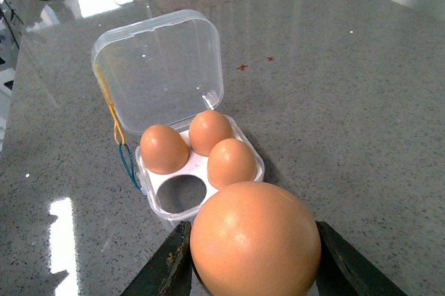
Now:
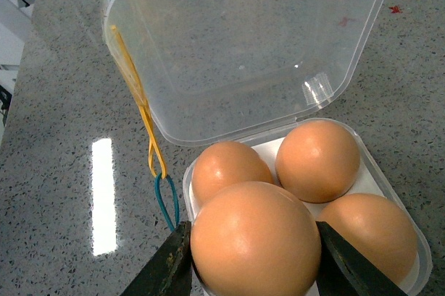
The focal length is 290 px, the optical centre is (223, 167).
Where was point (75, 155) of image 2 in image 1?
[59, 160]
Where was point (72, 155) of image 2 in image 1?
[58, 160]
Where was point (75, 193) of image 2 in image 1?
[62, 182]
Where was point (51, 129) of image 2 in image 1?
[39, 147]
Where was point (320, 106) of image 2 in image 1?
[212, 108]
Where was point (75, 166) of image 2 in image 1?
[61, 166]
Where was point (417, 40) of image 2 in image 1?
[282, 75]
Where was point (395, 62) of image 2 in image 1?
[269, 88]
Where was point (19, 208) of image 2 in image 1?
[20, 196]
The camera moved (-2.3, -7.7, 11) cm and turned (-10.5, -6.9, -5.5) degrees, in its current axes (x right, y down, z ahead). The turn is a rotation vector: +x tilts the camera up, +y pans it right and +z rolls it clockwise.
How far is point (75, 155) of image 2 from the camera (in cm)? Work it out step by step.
Match in image 1: (59, 160)
Lens distortion: small
Corrected for the turn = (59, 160) rotated by (10.5, 6.9, 5.5) degrees = (103, 94)
Parallax in y = 94 - 155 = -61 px
Pixels from centre = 94 - 167 = -73 px
Depth = (focal length * move down - pixels from centre * move ahead) / parallax = (290 * (-7.7) - (-73) * 11) / (-61) = (-2233 - (-803)) / (-61) = -1430 / (-61) = 23.4 cm
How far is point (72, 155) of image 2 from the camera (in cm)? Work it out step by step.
Match in image 1: (58, 160)
Lens distortion: small
Corrected for the turn = (58, 160) rotated by (10.5, 6.9, 5.5) degrees = (102, 94)
Parallax in y = 94 - 155 = -61 px
Pixels from centre = 94 - 167 = -73 px
Depth = (focal length * move down - pixels from centre * move ahead) / parallax = (290 * (-7.7) - (-73) * 11) / (-61) = (-2233 - (-803)) / (-61) = -1430 / (-61) = 23.4 cm
